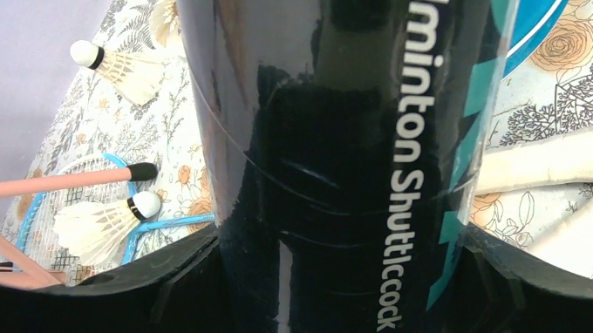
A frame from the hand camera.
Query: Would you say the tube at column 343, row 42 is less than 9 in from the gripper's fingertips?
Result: Yes.
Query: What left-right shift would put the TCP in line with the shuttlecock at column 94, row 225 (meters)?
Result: 0.239 m to the left.
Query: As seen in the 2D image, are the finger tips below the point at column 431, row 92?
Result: Yes.
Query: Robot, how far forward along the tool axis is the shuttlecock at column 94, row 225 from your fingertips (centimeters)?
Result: 9.8 cm.
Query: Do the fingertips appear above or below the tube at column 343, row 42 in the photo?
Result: Below.
